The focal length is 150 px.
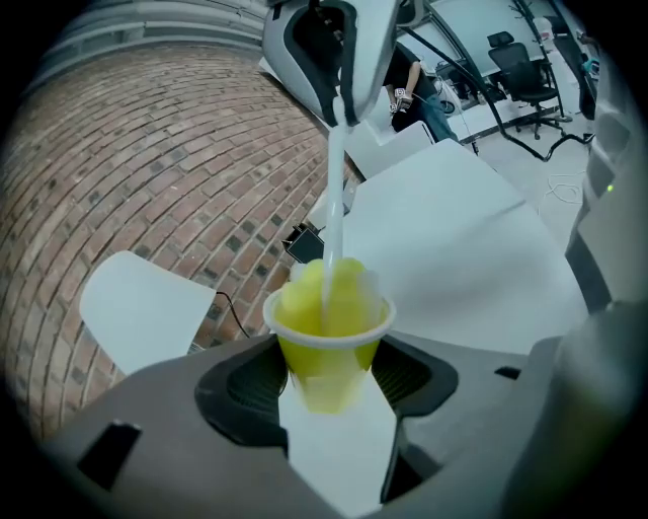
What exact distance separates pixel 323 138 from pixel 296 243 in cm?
107.3

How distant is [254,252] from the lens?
1.496ft

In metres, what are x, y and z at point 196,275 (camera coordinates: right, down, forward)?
(-0.328, 0.048, 0.323)

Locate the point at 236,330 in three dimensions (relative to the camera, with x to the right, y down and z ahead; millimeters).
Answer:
(-239, 201, 355)

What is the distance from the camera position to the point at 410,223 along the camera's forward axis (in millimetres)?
306

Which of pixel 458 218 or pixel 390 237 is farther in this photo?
pixel 390 237

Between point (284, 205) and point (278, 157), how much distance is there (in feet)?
0.877

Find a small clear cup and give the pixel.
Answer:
[329,345]

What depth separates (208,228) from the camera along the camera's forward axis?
14.50 inches

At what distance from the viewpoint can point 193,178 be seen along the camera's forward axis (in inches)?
13.92

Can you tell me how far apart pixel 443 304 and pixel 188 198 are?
0.620 meters

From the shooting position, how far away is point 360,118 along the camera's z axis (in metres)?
0.074

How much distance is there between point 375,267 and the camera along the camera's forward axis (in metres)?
0.301

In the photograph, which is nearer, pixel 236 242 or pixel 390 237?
pixel 390 237

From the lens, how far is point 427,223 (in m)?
0.270

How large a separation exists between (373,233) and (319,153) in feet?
2.691

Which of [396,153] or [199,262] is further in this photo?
[396,153]

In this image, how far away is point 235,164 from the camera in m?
0.465
